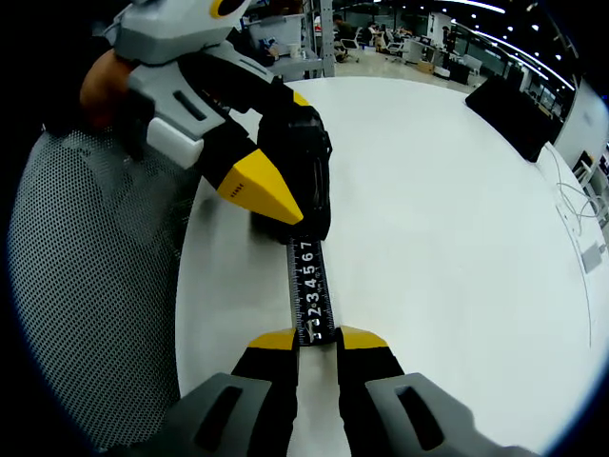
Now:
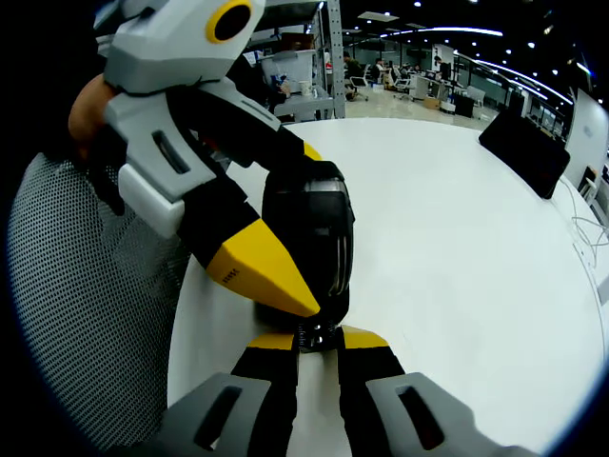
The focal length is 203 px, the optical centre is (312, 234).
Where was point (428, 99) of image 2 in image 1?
[422, 63]
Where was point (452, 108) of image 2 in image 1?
[446, 73]
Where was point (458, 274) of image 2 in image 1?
[439, 213]
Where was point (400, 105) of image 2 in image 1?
[392, 67]
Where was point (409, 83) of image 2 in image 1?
[402, 46]
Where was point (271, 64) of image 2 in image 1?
[259, 29]
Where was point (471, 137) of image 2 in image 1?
[459, 99]
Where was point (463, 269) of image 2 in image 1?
[444, 210]
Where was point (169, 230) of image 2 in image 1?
[192, 160]
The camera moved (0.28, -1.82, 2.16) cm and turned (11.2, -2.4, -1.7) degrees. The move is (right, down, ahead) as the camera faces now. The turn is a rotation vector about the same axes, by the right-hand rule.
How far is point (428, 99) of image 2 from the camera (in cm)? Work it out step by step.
Same point in image 1: (422, 63)
Lens distortion: too large to triangulate
Depth ≈ 300.3 cm
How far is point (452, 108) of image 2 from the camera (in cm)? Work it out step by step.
Same point in image 1: (446, 73)
Lens distortion: too large to triangulate
Depth ≈ 284.1 cm
